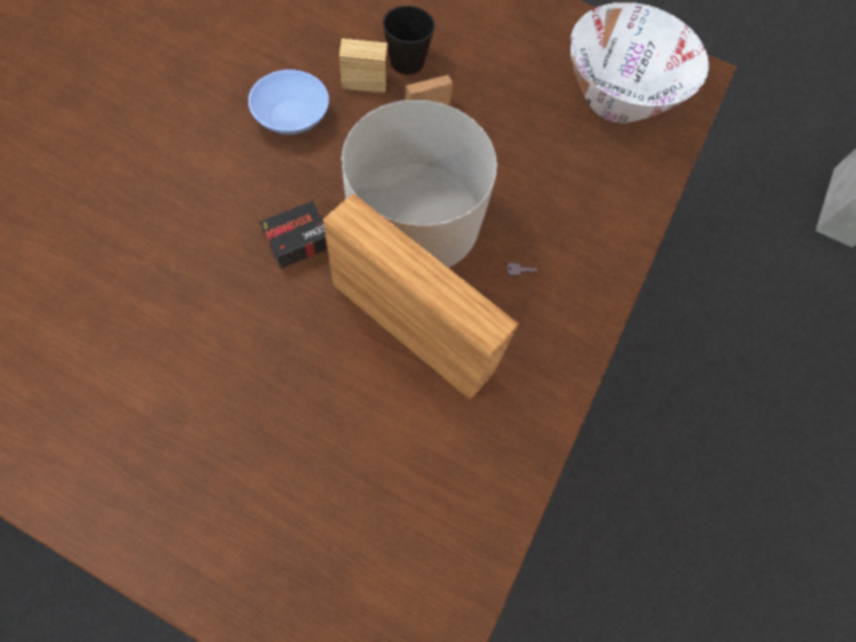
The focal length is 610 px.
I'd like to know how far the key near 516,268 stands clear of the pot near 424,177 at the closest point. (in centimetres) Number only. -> 5.8
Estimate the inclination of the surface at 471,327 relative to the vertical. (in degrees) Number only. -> 89
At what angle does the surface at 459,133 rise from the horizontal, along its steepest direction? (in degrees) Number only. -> 89
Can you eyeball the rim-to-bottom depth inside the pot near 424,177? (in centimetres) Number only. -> 13.1
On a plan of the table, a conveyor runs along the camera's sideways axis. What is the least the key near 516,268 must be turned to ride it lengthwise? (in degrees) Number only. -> 1
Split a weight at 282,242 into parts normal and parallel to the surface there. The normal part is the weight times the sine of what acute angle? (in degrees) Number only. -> 90
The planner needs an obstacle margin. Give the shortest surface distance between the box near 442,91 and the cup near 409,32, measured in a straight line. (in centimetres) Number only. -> 5.4
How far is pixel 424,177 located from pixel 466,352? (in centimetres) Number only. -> 35.9
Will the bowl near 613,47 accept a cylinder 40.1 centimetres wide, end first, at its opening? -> No.
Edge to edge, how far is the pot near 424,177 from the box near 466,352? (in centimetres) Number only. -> 1.3
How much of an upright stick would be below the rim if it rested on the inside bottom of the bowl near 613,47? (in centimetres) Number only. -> 9.6
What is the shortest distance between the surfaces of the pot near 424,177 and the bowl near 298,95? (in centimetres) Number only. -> 10.6
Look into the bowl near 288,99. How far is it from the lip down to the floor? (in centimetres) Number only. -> 3.6
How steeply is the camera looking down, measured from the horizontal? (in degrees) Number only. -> 66
